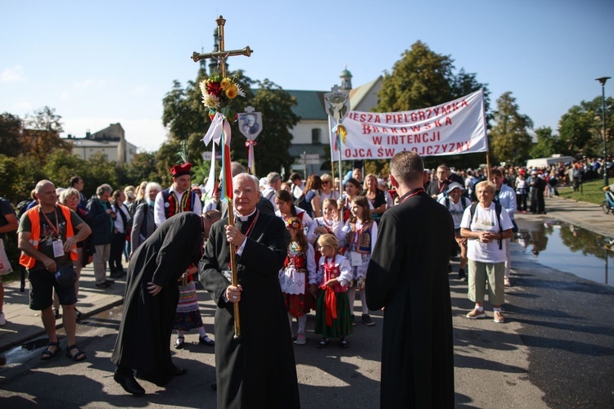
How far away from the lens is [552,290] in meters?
7.64

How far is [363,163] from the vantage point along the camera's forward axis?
12.9 meters

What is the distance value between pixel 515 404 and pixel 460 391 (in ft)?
1.60

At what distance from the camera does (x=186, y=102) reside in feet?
116

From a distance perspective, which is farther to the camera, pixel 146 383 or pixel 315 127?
pixel 315 127

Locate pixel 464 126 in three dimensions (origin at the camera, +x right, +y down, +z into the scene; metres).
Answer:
(3.13, -1.55, 8.74)

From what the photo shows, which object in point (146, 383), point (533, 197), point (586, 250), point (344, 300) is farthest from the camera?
point (533, 197)

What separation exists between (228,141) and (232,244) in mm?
901

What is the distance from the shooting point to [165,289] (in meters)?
4.42

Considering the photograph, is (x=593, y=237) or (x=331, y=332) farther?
(x=593, y=237)

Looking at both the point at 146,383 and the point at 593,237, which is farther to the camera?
the point at 593,237

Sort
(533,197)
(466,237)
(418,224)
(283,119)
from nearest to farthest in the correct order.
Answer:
(418,224) → (466,237) → (533,197) → (283,119)

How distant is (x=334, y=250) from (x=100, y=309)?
4.30 m

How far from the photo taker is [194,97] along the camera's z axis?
114 ft

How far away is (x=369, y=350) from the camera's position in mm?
5297

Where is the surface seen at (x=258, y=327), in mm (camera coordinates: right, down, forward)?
(-364, 921, 3285)

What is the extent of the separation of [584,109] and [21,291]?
76.2m

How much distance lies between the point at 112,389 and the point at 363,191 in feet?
19.9

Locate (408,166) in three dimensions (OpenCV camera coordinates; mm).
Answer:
(703, -265, 3057)

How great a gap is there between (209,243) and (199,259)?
1163 mm

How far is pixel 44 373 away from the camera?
4.82 m

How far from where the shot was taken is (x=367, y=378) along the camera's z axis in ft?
15.0

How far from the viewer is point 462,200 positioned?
27.7ft
